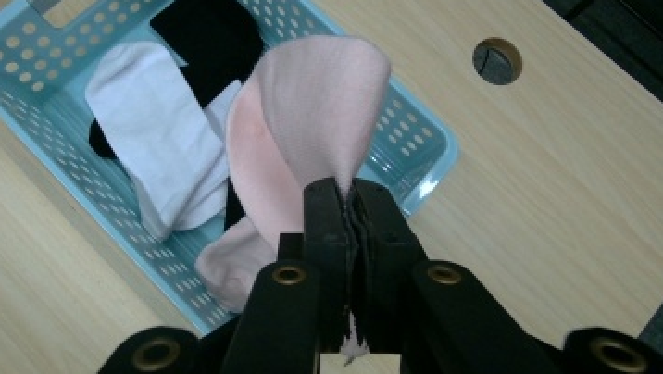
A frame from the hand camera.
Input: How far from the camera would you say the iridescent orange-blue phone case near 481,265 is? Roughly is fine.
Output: This image doesn't seem to have an iridescent orange-blue phone case in it.
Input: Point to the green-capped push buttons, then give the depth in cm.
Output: I can't see the green-capped push buttons here.
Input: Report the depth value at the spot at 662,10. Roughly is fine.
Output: Maybe 117 cm.
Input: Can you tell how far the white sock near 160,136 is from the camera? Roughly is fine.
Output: The camera is 32 cm from the white sock near 160,136.
